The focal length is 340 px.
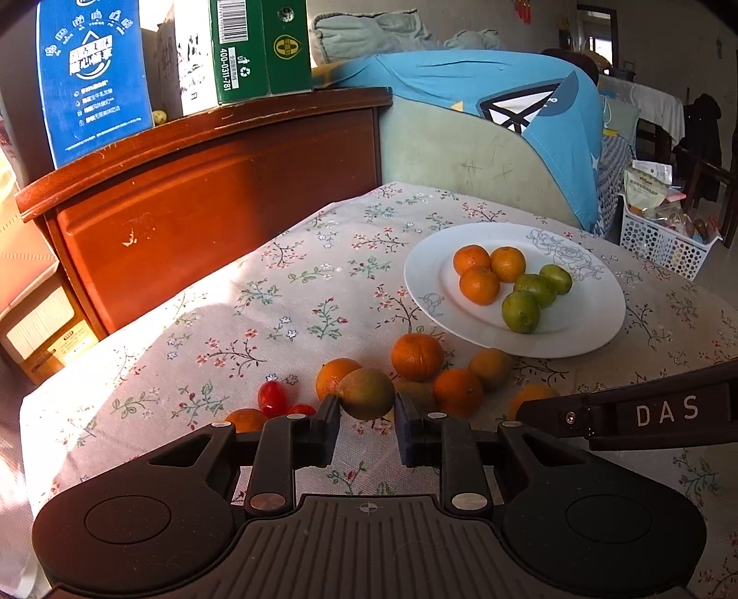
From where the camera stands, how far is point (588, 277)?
0.915 ft

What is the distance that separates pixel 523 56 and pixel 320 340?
16.02 inches

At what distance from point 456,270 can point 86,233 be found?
344 millimetres

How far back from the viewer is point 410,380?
21.3 cm

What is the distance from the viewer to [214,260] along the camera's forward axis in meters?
0.355

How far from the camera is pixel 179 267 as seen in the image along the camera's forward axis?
1.060 ft

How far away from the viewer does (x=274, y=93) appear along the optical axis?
29.9 cm

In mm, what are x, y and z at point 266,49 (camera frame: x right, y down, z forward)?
(-107, -279, 265)

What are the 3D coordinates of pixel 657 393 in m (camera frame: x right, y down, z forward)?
(0.072, 0.019, 0.063)

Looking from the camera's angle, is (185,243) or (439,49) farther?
(439,49)

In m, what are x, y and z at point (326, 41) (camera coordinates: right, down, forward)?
(-0.089, -0.573, 0.538)

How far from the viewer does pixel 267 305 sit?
297mm

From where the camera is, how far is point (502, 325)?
0.806 feet

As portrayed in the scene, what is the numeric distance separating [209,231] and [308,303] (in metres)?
0.151

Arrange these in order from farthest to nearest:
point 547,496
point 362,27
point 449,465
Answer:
point 362,27, point 449,465, point 547,496

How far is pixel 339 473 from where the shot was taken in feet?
0.557

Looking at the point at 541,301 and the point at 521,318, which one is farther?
the point at 541,301

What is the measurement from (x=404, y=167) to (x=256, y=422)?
44.9 centimetres

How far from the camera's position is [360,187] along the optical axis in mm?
495

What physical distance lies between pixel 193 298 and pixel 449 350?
24.4 centimetres

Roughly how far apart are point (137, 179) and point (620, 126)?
6.331 feet

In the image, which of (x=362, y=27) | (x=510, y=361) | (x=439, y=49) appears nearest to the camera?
(x=510, y=361)

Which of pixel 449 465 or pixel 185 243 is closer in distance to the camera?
pixel 449 465
